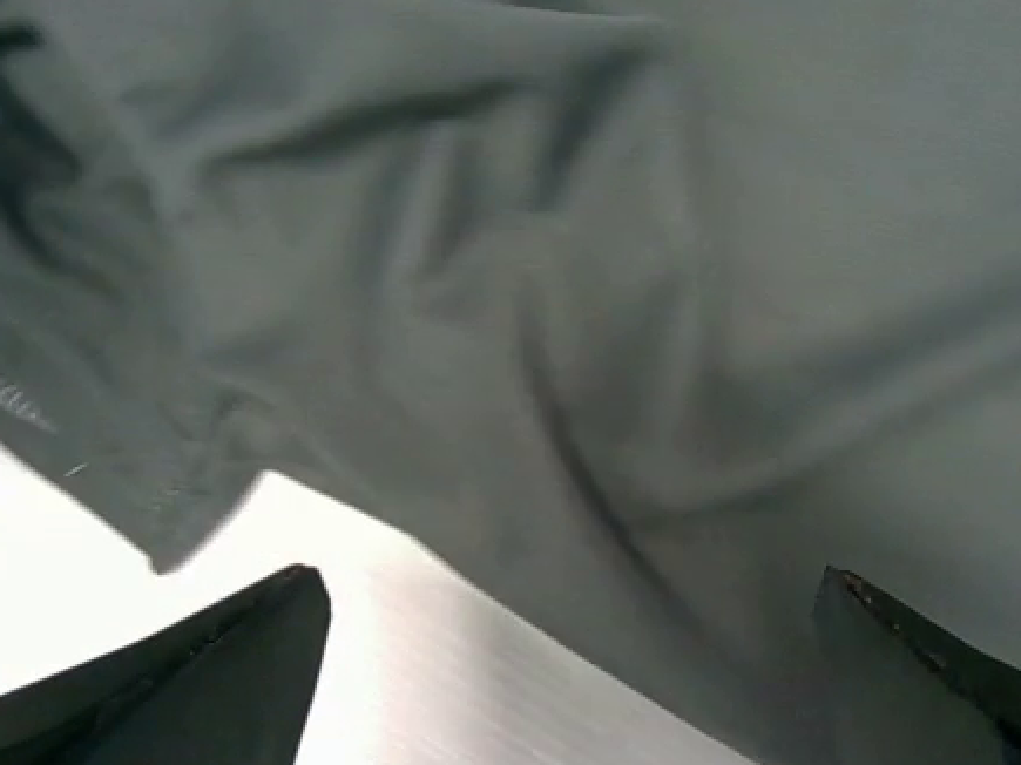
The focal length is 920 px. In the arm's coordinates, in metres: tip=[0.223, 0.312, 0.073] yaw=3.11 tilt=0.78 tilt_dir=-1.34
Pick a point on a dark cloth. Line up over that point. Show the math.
Dark cloth: at (684, 263)
Spot straight below the gripper: (645, 529)
Gap right in the image ≈ 0.007 m
Gap up in the image ≈ 0.057 m
Image right, in the arm's axes = (cos(yaw), sin(yaw)) = (cos(3.11), sin(3.11)) = (-1.000, 0.032)
Image up, in the arm's axes = (-sin(yaw), cos(yaw)) = (-0.032, -1.000)
Move = gap right * image right + gap up * image up = 0.007 * (-1.000, 0.032) + 0.057 * (-0.032, -1.000) = (-0.009, -0.057) m
New position = tip + move = (0.223, 0.312) + (-0.009, -0.057) = (0.214, 0.255) m
Distance to move = sqrt((-0.009)^2 + (-0.057)^2) = 0.058 m
Lined up to begin with (within 0.02 m)? 0.058 >= 0.02, so no
